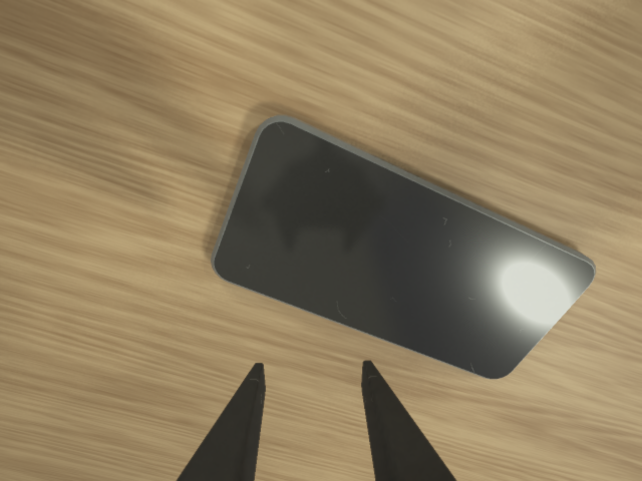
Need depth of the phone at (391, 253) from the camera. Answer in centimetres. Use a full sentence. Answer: The estimated depth of the phone at (391, 253) from the camera is 14.8 cm.
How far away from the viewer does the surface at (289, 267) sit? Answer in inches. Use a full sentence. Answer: In this image, the depth of the surface at (289, 267) is roughly 5.9 in.
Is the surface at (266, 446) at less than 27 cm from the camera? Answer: yep
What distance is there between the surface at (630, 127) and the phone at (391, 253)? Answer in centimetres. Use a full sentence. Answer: As the crow flies, the surface at (630, 127) to the phone at (391, 253) is 10.3 cm.
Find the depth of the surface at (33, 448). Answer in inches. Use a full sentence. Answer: The camera sees the surface at (33, 448) at a depth of 8.4 in.
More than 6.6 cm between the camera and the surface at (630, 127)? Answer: yep
